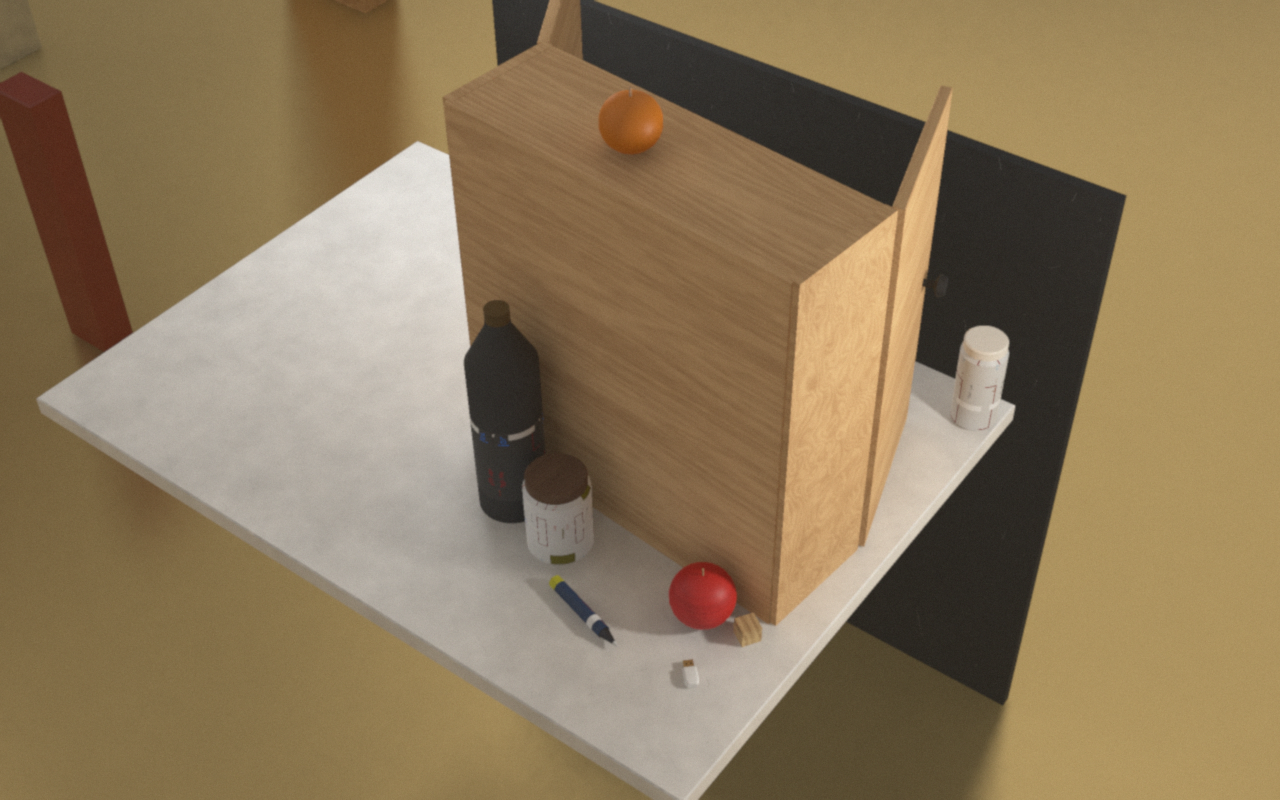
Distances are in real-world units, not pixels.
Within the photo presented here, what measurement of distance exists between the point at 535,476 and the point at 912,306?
0.485 metres

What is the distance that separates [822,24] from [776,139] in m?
2.320

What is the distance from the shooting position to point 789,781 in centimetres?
277.4

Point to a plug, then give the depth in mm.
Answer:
(690, 674), 1820 mm

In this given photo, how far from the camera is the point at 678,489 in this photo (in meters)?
1.866

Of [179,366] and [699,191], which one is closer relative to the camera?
[699,191]

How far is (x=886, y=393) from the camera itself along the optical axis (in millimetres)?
1826

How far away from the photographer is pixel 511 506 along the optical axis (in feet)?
6.516

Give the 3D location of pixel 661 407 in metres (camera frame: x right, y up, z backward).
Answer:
(0.024, -0.008, -1.802)

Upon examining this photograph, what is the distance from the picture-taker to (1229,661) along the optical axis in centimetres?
295.1

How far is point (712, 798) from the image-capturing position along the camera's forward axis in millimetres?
2751

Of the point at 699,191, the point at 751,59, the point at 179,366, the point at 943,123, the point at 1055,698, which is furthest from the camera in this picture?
the point at 1055,698

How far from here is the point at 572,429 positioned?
1.960 metres

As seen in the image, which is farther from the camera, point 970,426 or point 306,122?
point 306,122

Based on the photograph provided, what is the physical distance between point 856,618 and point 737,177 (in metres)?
1.511

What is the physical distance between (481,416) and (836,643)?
1.304 meters

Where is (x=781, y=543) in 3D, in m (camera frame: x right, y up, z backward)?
(0.157, -0.159, -1.785)

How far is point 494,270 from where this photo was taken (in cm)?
189.3
